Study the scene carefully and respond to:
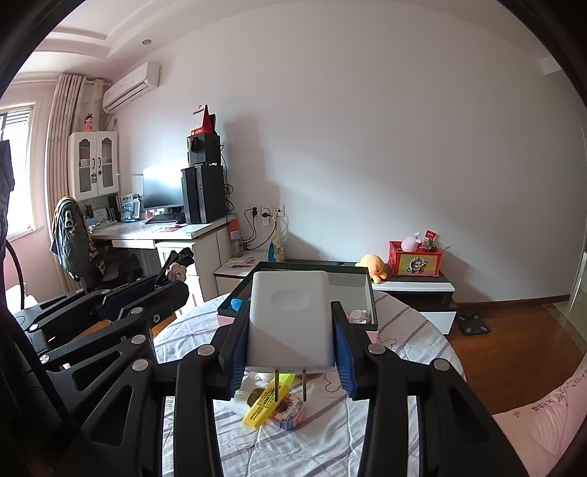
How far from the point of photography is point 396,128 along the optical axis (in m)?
1.205

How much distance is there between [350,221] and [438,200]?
0.647 meters

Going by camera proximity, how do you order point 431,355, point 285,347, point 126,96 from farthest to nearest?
point 126,96 > point 431,355 > point 285,347

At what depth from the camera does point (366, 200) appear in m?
1.396

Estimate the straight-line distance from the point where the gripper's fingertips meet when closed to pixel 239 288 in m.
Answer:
0.365

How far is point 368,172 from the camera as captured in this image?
1.339 metres

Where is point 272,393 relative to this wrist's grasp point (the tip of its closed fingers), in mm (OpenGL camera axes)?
(-21, -136, -107)

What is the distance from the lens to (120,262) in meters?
1.547

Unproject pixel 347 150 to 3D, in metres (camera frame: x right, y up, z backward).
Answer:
(0.379, 0.651, -1.331)

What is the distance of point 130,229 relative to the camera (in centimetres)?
145.5

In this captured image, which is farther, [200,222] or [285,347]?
[200,222]

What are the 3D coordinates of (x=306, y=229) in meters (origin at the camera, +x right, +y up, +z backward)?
(0.117, 0.151, -1.550)

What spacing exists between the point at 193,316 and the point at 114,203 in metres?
2.322

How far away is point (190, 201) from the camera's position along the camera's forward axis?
130.3 cm

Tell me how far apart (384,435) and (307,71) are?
68.94 inches

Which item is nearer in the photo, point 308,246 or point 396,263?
point 396,263

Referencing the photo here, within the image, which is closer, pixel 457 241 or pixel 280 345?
pixel 280 345

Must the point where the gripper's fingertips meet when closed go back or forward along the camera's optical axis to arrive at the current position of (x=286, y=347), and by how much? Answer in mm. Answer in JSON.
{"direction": "back", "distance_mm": 41}

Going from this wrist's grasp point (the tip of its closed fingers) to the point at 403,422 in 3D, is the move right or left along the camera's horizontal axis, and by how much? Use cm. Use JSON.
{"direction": "right", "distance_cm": 2.9}

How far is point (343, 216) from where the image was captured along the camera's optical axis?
1.461 m

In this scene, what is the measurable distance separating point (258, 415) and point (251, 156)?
155.4 centimetres

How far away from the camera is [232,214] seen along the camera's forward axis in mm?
1614

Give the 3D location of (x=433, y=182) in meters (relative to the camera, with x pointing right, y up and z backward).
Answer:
(0.965, 0.462, -1.244)

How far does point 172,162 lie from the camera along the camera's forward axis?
1.461 m

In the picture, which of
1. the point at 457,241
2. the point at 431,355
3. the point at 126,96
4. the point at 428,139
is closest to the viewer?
the point at 431,355

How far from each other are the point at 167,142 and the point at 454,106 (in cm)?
230.0

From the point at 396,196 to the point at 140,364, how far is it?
1.540 meters
